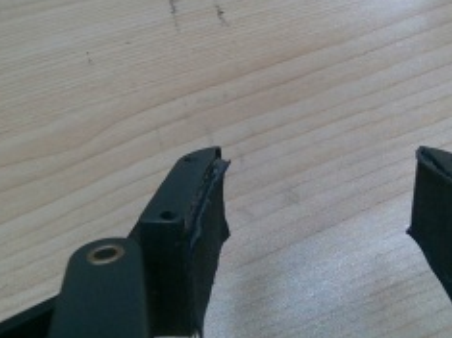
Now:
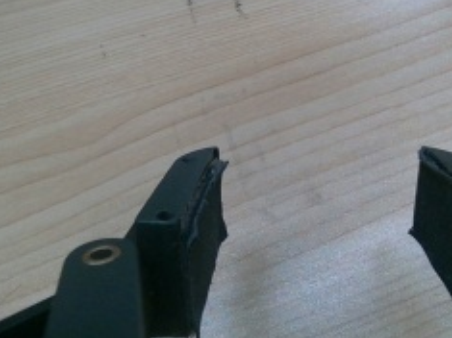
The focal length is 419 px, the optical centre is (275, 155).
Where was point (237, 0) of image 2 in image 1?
[220, 8]
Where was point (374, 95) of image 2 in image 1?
[350, 98]
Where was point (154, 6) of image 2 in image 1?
[139, 14]
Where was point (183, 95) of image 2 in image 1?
[166, 99]
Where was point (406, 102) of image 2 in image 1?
[381, 105]
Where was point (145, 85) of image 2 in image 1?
[129, 90]
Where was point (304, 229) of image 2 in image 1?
[282, 227]
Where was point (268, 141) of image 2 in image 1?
[248, 143]
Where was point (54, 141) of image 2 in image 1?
[41, 145]
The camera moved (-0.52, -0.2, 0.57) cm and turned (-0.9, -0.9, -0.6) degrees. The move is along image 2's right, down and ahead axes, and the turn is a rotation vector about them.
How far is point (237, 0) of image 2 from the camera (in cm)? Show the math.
Match in image 1: (220, 8)
Lens distortion: small
Corrected for the turn = (220, 8) rotated by (0.9, 0.9, 0.6) degrees = (228, 0)
Shift in x = 228 - 237 = -9 px, too small to triangulate
Depth: about 19.4 cm
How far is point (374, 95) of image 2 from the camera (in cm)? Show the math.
Match in image 1: (350, 98)
Lens distortion: small
Corrected for the turn = (350, 98) rotated by (0.9, 0.9, 0.6) degrees = (358, 92)
Shift in x = 358 - 374 = -16 px
Pixels from centre = 358 - 275 = 83 px
Depth = (focal length * move right - pixels from centre * move ahead) / shift = (419 * (-0.52) - 83 * 0.57) / (-16) = (-217.88 - 47.31) / (-16) = -265.19 / (-16) = 16.6 cm
